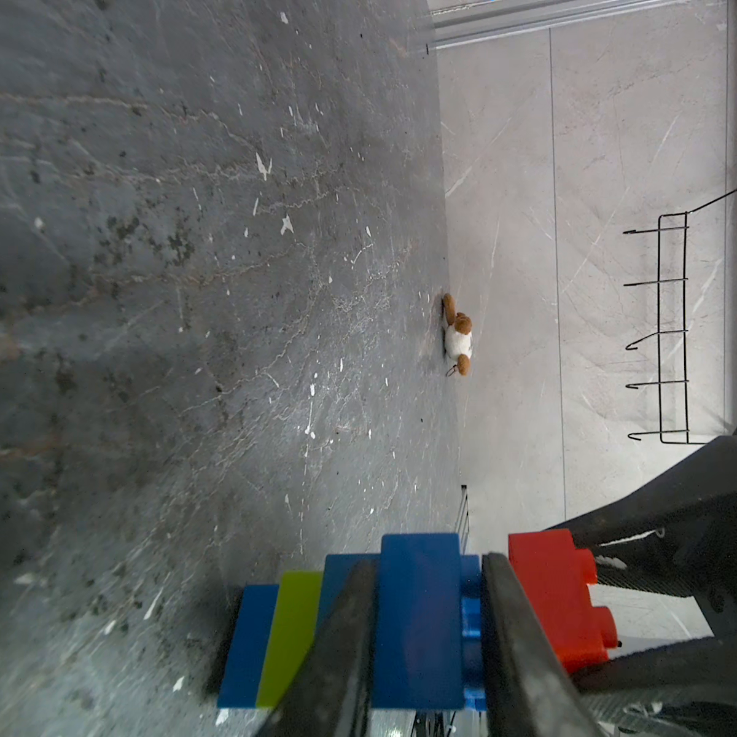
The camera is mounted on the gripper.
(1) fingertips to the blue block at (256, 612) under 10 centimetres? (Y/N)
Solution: Y.
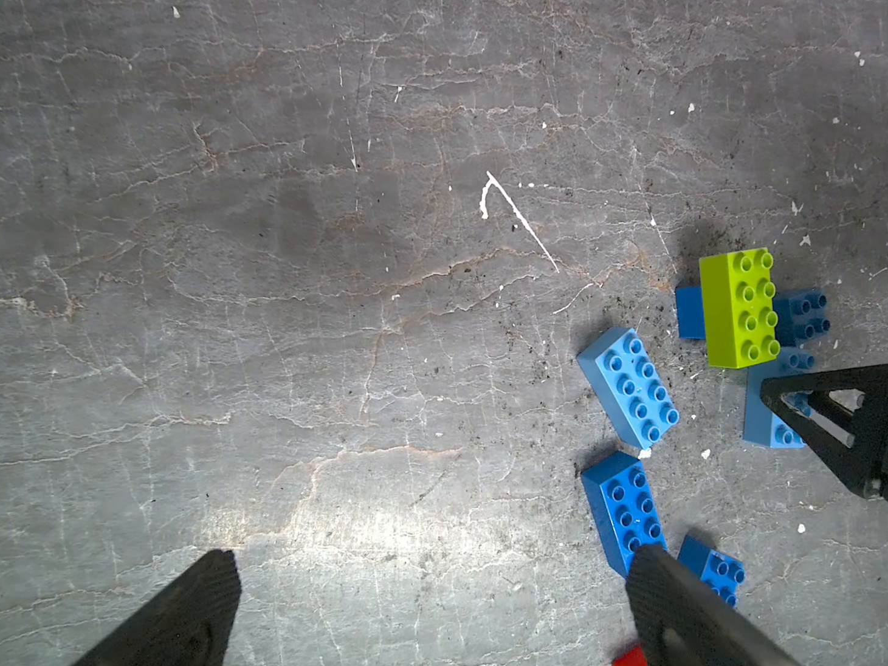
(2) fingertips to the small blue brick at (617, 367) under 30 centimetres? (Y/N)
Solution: Y.
